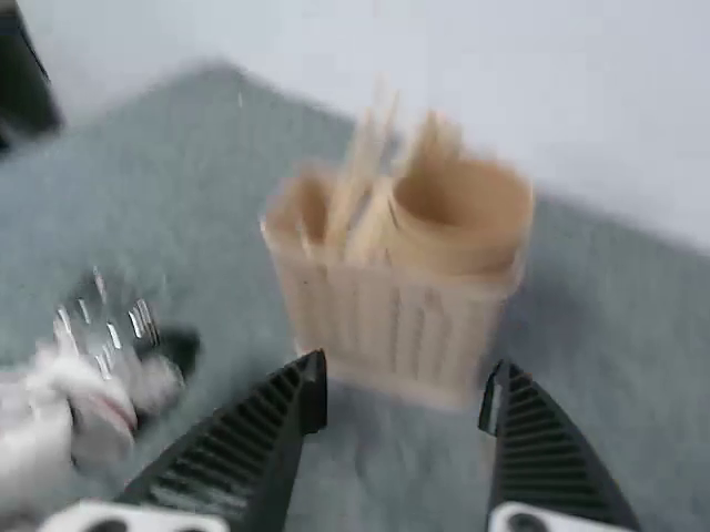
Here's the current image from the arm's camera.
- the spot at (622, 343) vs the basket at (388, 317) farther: the spot at (622, 343)
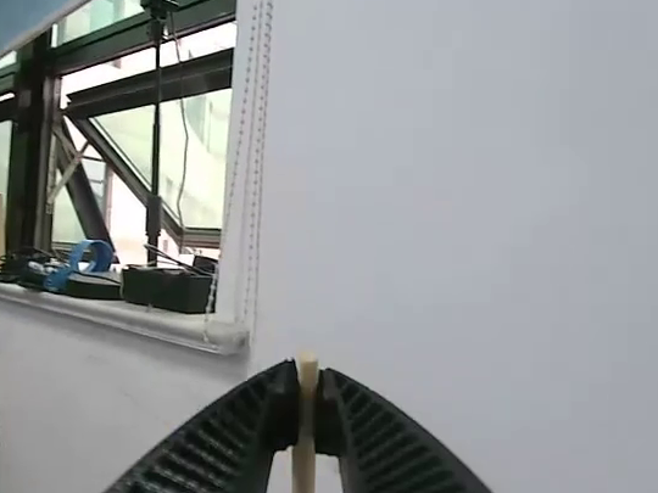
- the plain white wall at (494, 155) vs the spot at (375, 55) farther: the spot at (375, 55)
